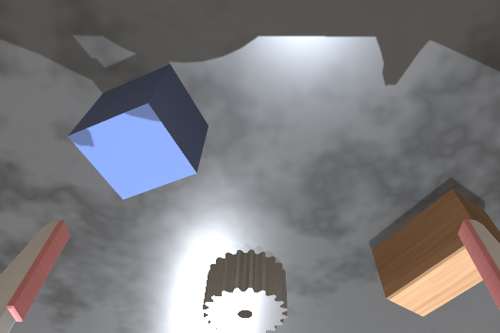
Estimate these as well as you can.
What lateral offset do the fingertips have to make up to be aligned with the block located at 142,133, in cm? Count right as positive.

-3.5

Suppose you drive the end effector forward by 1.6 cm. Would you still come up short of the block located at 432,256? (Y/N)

Y.

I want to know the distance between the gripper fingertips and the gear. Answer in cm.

8.7

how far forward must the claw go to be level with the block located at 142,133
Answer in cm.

2.7

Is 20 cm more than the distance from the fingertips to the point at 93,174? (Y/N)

Y.

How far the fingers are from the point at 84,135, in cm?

5.9

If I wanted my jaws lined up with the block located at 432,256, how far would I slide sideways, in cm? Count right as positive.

6.5

